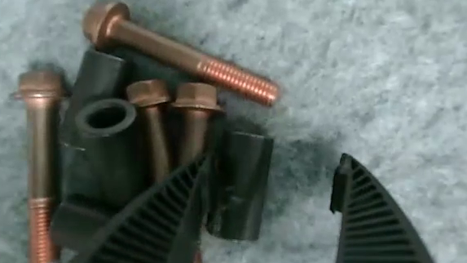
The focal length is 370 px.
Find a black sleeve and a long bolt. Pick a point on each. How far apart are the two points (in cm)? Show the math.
Black sleeve: pixel (244, 185), depth ~ 12.0 cm
Long bolt: pixel (178, 59), depth ~ 12.8 cm
Gap in the image plane ~ 4.8 cm
Depth gap = 12.8 - 12.0 = 0.8 cm
Straight-line distance = sqrt(gap in the image plane**2 + depth gap**2) = sqrt(4.8**2 + 0.8**2) = 4.9 cm
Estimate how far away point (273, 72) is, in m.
0.134
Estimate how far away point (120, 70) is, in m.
0.127
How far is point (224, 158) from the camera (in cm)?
12.2
